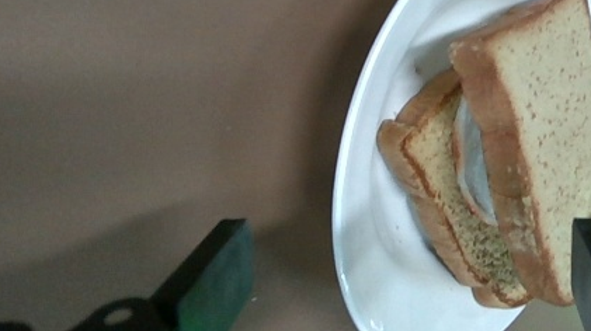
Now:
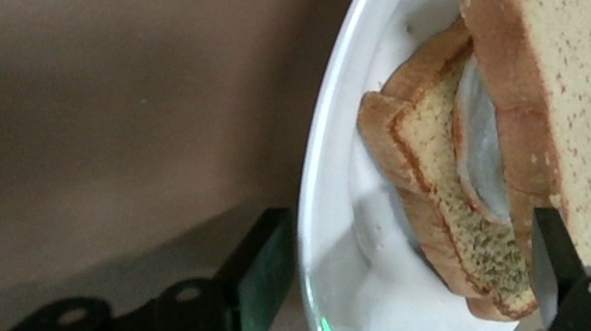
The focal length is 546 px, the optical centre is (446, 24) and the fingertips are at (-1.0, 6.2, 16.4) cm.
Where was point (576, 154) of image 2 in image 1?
[546, 167]
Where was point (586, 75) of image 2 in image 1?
[556, 103]
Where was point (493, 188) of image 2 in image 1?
[486, 195]
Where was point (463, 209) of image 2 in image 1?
[464, 212]
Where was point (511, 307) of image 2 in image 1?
[508, 296]
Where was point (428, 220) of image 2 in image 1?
[435, 220]
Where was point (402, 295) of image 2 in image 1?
[418, 282]
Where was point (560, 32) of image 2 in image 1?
[531, 72]
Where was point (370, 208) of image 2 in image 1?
[389, 211]
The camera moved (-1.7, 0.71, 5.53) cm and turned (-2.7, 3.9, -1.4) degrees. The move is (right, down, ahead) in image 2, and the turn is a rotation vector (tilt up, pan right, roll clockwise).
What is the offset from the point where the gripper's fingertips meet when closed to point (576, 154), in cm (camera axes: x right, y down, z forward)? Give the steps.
Match in image 1: (546, 167)
Lens distortion: small
Corrected for the turn = (546, 167) rotated by (2.7, -3.9, 1.4) degrees = (504, 140)
Disparity in x = 504 − 576 = -72 px
Pixels from centre = 504 − 446 = 58 px
Depth = (focal length × move right − pixels from centre × move ahead) / disparity = (546 × (-1.7) − 58 × 5.53) / (-72) = (-928.2 − 320.74) / (-72) = -1248.94 / (-72) = 17.3 cm
Right of the camera = (x − centre x) × depth / focal length = (576 − 446) × 17.3 / 546 = 4.1 cm
Down from the camera = (y − centre y) × depth / focal length = (154 − 24) × 17.3 / 546 = 4.1 cm
From the fingertips = (right, down, depth) − fingertips = (4.1, 4.1, 17.3) − (-1.0, 6.2, 16.4) = (5.1, -2.1, 0.9) cm
If I closed now, would that point be between the fingertips? no
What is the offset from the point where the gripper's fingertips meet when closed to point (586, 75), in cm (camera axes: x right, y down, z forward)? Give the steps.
Match in image 1: (556, 103)
Lens distortion: small
Corrected for the turn = (556, 103) rotated by (2.7, -3.9, 1.4) degrees = (516, 78)
Disparity in x = 516 − 586 = -70 px
Pixels from centre = 516 − 446 = 70 px
Depth = (focal length × move right − pixels from centre × move ahead) / disparity = (546 × (-1.7) − 70 × 5.53) / (-70) = (-928.2 − 387.1) / (-70) = -1315.3 / (-70) = 18.8 cm
Right of the camera = (x − centre x) × depth / focal length = (586 − 446) × 18.8 / 546 = 4.8 cm
Down from the camera = (y − centre y) × depth / focal length = (75 − 24) × 18.8 / 546 = 1.8 cm
From the fingertips = (right, down, depth) − fingertips = (4.8, 1.8, 18.8) − (-1.0, 6.2, 16.4) = (5.8, -4.4, 2.4) cm
If I closed now, would that point be between the fingertips? no
